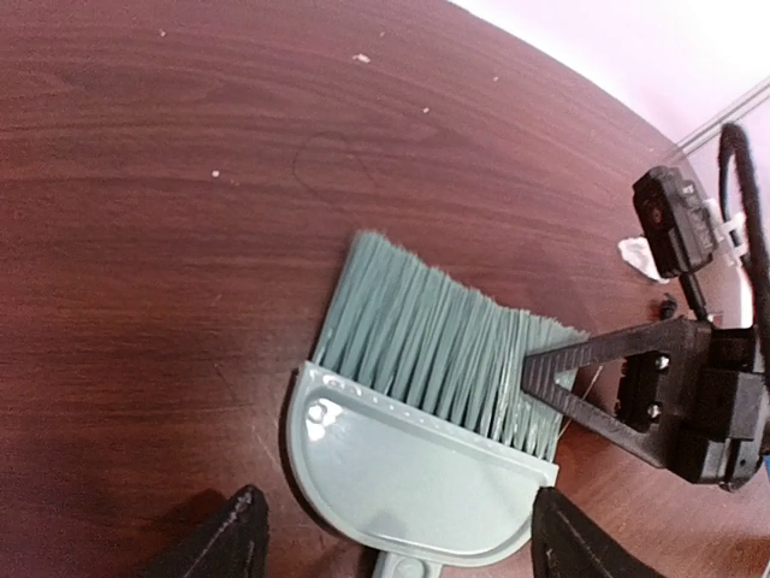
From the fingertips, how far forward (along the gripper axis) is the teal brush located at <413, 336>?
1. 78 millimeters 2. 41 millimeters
1
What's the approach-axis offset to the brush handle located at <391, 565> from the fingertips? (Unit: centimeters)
1.0 centimeters
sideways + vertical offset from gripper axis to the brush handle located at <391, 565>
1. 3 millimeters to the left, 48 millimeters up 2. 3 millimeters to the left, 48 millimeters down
2
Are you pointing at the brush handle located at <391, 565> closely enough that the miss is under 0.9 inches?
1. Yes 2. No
2
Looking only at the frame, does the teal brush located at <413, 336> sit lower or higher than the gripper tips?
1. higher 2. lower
1
